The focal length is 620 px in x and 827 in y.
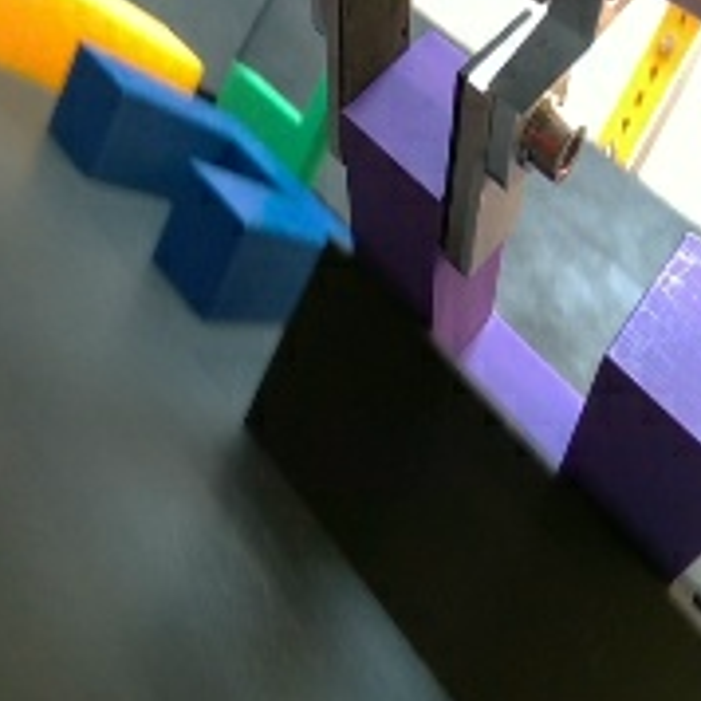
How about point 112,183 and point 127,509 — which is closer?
point 127,509

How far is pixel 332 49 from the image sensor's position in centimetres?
12.7

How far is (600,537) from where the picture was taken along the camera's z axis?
133 mm

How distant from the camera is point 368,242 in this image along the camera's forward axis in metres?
0.156

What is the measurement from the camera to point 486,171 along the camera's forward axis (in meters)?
0.111

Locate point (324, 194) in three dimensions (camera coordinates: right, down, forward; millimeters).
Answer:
(-18, -86, 452)

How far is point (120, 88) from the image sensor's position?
227 mm

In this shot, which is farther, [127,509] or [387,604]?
[387,604]

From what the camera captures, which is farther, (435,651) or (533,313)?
(533,313)

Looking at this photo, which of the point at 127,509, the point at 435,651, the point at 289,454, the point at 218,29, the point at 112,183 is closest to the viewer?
the point at 127,509

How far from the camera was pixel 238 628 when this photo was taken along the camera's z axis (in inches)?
4.85

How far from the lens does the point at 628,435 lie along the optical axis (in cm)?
11.4

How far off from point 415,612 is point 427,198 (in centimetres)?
7.6

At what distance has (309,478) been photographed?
0.169 metres

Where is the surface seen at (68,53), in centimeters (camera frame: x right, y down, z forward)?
(-12.6, -10.0, 27.6)

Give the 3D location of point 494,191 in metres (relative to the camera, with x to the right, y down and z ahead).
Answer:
(0.028, -0.024, 0.119)

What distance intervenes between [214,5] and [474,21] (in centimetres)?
26.3

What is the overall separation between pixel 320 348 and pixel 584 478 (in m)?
0.072

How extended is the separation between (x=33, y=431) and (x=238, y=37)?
43.2cm

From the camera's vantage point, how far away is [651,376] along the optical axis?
0.350 feet

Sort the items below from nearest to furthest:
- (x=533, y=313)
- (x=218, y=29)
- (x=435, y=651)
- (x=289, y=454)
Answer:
(x=435, y=651)
(x=289, y=454)
(x=533, y=313)
(x=218, y=29)

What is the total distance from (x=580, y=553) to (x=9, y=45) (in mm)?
263

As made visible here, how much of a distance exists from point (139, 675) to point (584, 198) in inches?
16.18
